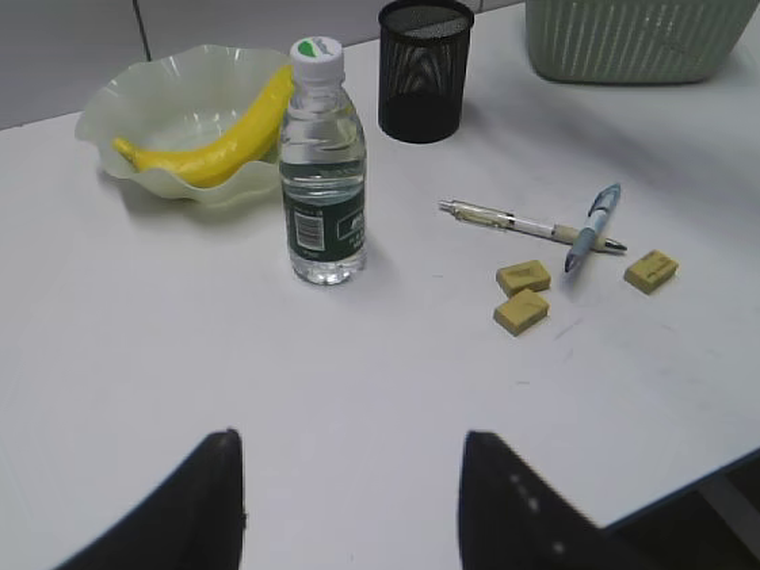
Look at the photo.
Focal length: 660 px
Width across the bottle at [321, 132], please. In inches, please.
About 2 in.
